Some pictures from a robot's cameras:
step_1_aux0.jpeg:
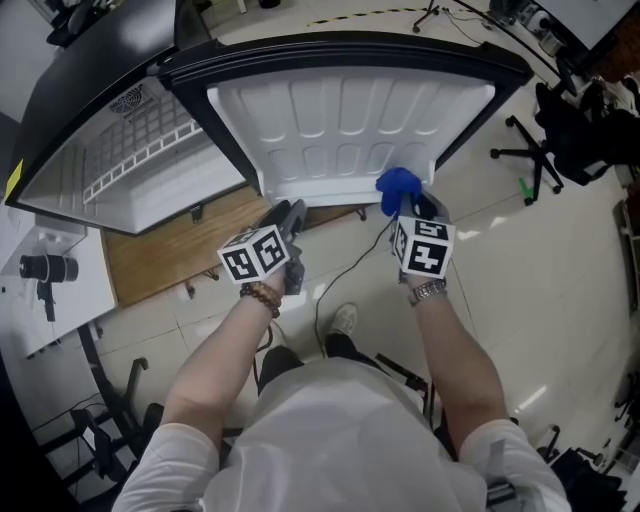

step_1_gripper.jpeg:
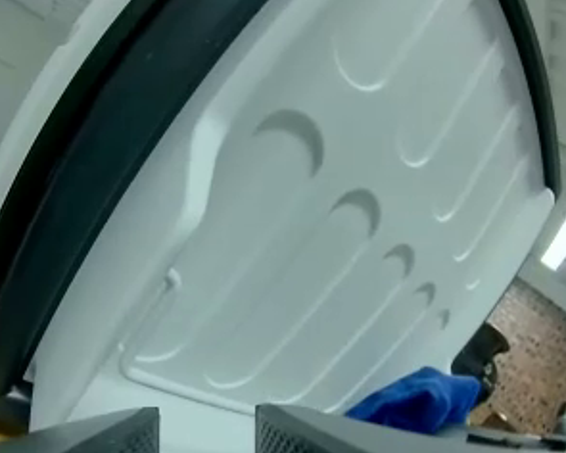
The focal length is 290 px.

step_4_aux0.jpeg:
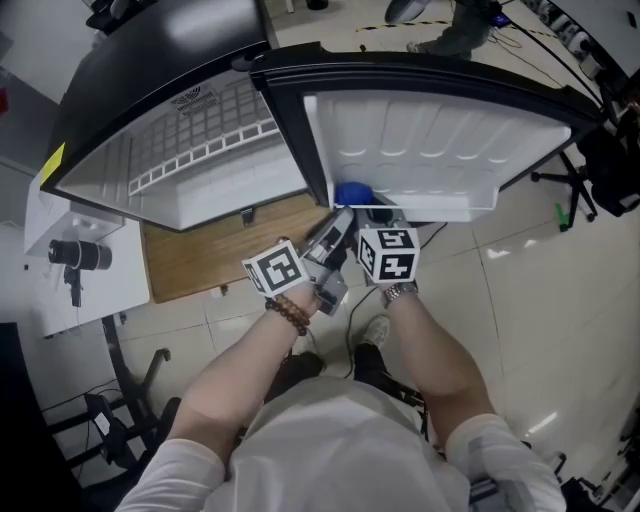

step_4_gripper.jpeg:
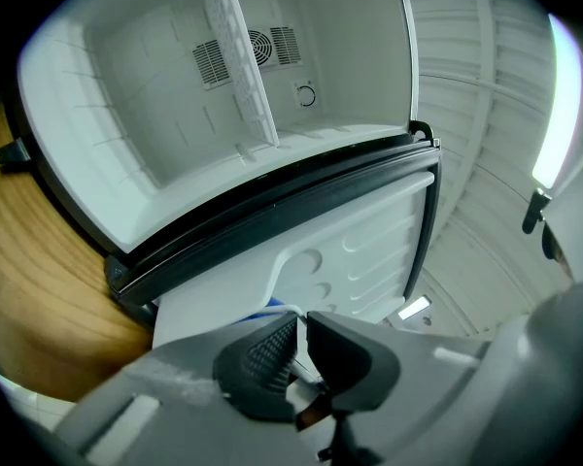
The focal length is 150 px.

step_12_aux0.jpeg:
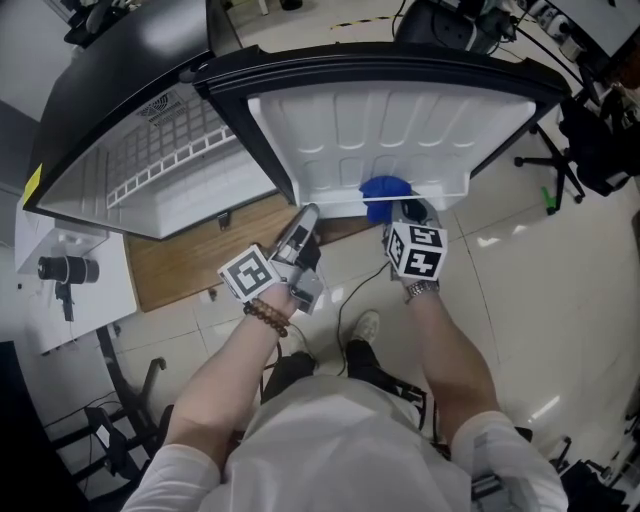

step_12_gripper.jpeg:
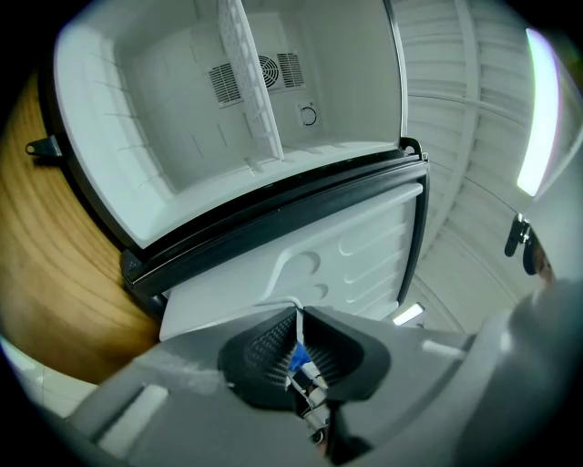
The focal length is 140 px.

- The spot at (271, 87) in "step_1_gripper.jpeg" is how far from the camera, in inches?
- 4.8 inches
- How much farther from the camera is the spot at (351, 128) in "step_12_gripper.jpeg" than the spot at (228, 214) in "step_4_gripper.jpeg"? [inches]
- 5.2 inches
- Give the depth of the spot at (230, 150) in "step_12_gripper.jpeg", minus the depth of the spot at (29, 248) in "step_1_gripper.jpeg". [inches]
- 7.5 inches
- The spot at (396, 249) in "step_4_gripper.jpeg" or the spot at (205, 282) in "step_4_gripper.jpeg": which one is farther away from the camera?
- the spot at (396, 249) in "step_4_gripper.jpeg"
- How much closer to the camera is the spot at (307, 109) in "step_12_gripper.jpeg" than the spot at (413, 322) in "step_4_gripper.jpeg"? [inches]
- 66.8 inches
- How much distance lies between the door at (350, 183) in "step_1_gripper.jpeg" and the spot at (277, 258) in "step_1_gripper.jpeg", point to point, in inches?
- 2.2 inches
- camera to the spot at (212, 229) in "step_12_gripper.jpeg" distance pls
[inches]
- 4.5 inches
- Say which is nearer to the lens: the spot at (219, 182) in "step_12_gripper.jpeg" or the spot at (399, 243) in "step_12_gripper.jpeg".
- the spot at (219, 182) in "step_12_gripper.jpeg"
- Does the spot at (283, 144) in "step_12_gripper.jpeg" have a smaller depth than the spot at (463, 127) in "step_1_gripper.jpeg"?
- no
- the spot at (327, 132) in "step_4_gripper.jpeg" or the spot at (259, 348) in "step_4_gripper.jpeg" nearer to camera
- the spot at (259, 348) in "step_4_gripper.jpeg"
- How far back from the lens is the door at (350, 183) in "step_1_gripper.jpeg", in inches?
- 6.3 inches
